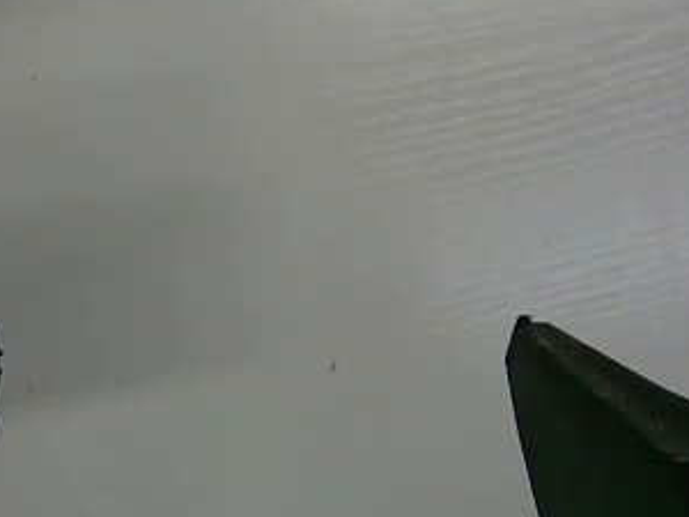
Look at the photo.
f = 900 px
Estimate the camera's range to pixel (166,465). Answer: ~30.5 centimetres
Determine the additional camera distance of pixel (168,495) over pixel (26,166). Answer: ~4.6 centimetres
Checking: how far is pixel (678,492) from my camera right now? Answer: ~8.9 centimetres
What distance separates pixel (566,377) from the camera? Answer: ~12.3 centimetres
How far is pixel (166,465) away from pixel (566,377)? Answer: ~21.0 centimetres
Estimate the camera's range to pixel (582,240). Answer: ~30.8 centimetres
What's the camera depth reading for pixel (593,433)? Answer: ~11.2 centimetres
